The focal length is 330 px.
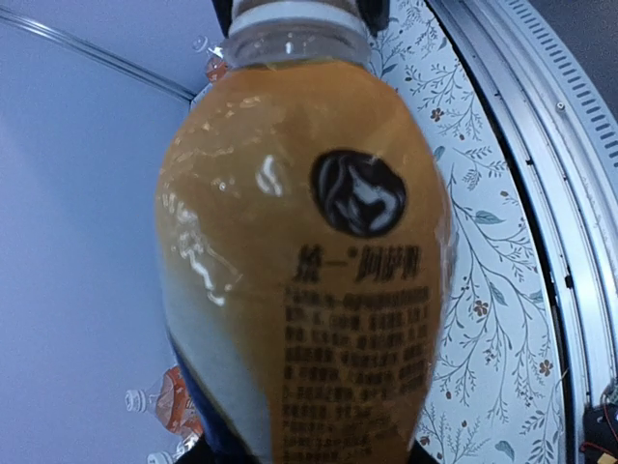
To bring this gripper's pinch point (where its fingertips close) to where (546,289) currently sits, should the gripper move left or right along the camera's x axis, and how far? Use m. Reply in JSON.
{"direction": "right", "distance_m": 0.229}

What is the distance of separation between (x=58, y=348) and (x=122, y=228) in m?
0.312

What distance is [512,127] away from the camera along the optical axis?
30.8 cm

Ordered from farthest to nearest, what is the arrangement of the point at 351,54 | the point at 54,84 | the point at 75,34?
1. the point at 75,34
2. the point at 54,84
3. the point at 351,54

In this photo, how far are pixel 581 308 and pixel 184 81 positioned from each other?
1.090 meters

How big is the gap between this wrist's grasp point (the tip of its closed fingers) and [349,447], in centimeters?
5.4

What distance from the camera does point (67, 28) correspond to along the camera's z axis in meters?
0.631

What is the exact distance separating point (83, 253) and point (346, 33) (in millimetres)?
736

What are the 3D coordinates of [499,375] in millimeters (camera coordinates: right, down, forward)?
(189, 144, 262)

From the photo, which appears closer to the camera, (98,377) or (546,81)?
(546,81)

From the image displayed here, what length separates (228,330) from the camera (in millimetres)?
39

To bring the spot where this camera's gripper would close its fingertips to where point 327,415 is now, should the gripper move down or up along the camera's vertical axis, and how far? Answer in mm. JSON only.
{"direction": "up", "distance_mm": 25}

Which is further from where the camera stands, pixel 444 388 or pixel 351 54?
pixel 444 388

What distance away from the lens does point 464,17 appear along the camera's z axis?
1.203 ft

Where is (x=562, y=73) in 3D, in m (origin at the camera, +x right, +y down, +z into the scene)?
(0.292, -0.175, 0.268)

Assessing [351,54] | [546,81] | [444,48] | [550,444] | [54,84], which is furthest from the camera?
[54,84]

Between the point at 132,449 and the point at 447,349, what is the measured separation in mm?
654

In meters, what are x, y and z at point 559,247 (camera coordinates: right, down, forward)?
(0.244, 0.019, 0.252)

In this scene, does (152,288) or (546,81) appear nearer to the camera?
(546,81)

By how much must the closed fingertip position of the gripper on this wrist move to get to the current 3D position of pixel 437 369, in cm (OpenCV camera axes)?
(13.8, 9.8, 21.3)

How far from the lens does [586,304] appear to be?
222mm

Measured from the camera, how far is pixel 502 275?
287 mm

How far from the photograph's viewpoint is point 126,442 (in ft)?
1.699

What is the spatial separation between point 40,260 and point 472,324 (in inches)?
29.28

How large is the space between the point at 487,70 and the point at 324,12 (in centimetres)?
39.5

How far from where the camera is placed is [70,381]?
487mm

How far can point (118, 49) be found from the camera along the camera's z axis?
0.753 m
